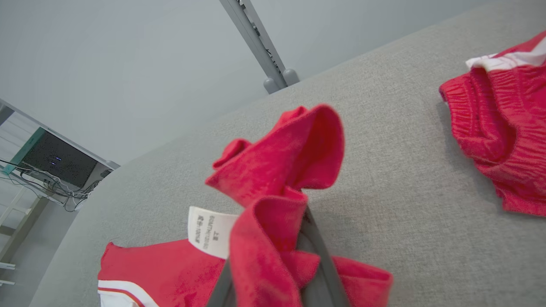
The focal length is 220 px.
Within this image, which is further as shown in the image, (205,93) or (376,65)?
(205,93)

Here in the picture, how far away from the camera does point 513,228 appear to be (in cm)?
12.3

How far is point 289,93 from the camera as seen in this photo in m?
0.36

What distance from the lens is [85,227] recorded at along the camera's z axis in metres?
0.49

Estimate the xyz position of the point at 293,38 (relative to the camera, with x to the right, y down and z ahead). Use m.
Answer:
(0.054, -0.312, 0.606)

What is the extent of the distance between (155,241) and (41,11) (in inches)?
30.66

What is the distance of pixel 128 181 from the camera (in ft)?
1.58

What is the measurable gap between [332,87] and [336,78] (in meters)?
0.02

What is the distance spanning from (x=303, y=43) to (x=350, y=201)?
1.803 feet

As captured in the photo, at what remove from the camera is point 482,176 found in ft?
0.49

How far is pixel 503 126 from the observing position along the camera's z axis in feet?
0.45

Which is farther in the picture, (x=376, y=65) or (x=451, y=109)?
(x=376, y=65)

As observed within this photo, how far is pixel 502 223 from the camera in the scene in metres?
0.13

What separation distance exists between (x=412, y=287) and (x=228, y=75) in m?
0.71

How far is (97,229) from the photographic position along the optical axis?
1.431 feet

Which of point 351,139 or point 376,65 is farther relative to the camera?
point 376,65

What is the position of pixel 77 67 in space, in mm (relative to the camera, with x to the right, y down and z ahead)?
(-648, -286, 713)
